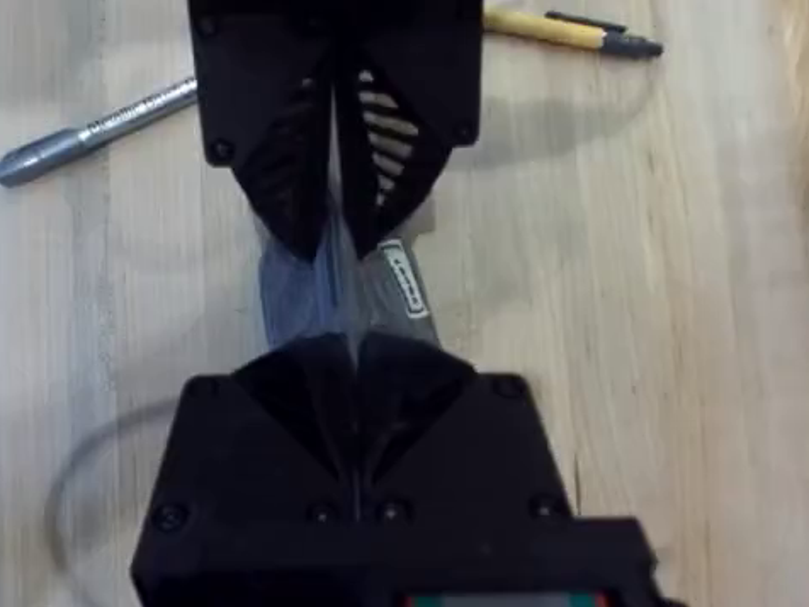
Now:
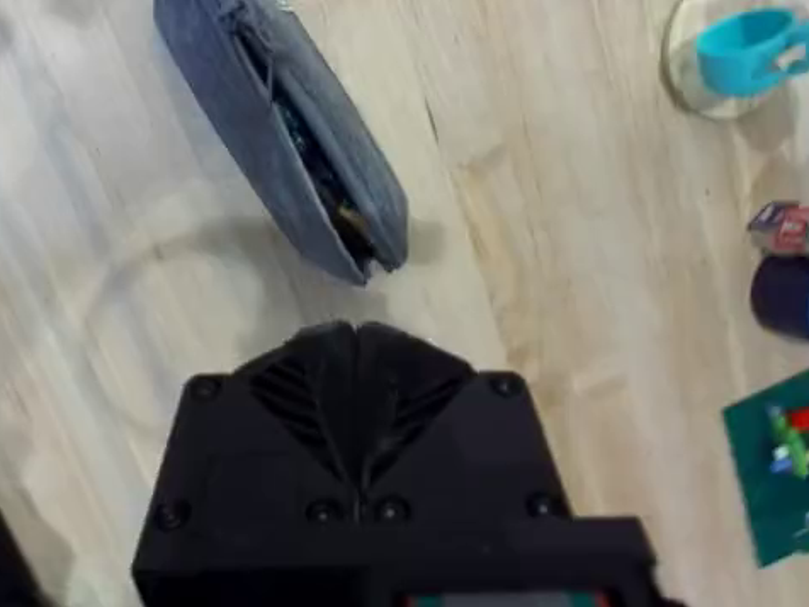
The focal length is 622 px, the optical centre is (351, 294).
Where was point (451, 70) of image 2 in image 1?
[618, 426]
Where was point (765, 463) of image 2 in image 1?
out of view
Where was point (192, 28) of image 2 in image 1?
[296, 317]
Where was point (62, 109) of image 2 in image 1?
[106, 344]
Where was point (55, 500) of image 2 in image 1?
out of view
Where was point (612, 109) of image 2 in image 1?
out of view
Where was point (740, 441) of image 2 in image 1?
out of view
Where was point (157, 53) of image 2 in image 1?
[246, 308]
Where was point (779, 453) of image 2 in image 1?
out of view
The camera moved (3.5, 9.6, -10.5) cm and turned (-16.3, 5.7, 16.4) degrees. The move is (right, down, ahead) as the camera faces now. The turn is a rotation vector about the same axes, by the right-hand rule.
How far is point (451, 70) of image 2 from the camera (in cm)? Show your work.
Same point in image 1: (618, 426)
Lens distortion: small
Without the rotation = (618, 426) rotated by (16.3, -5.7, -16.4) degrees = (548, 179)
Shift in y = 179 - 70 = 109 px
Pixels from centre = 179 - 294 = -115 px
Depth = (focal length × move down - pixels from centre × move ahead) / shift = (622 × 9.6 - (-115) × (-10.5)) / 109 = (5971.2 - 1207.5) / 109 = 4763.7 / 109 = 43.7 cm
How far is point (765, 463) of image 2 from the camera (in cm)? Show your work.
Same point in image 1: out of view, so can't triangulate
Estimated depth ≈ 53.4 cm
